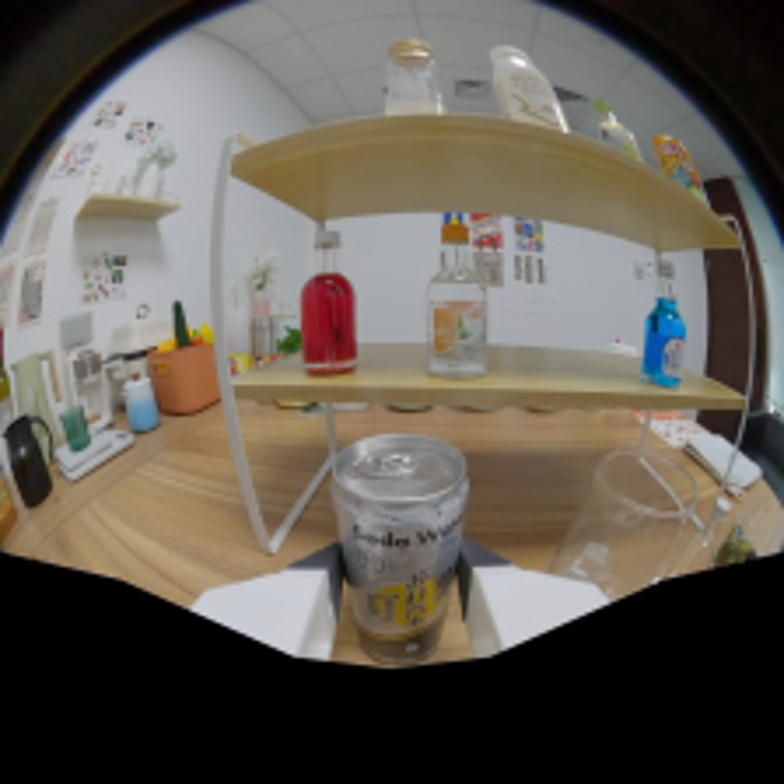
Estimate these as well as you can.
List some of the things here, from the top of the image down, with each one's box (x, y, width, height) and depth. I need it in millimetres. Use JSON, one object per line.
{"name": "wooden two-tier shelf", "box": [220, 116, 526, 294], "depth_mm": 179}
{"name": "clear glass bottle", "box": [427, 214, 59, 164], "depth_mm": 170}
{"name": "red liquid bottle", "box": [301, 231, 56, 143], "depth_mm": 191}
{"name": "orange storage box", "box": [147, 346, 73, 67], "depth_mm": 548}
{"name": "light blue bottle", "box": [122, 378, 39, 56], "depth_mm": 463}

